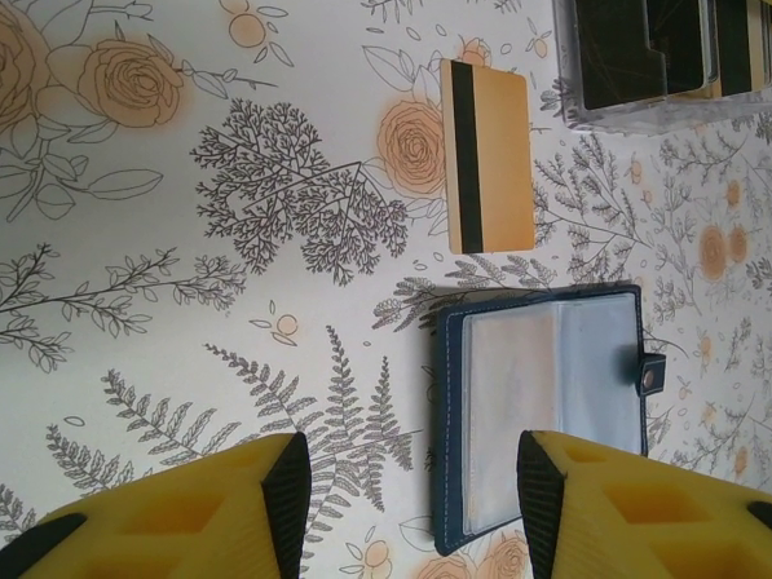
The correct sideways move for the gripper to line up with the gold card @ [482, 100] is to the right.
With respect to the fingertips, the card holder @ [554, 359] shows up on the right side of the frame.
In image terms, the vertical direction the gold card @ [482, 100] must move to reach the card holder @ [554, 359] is down.
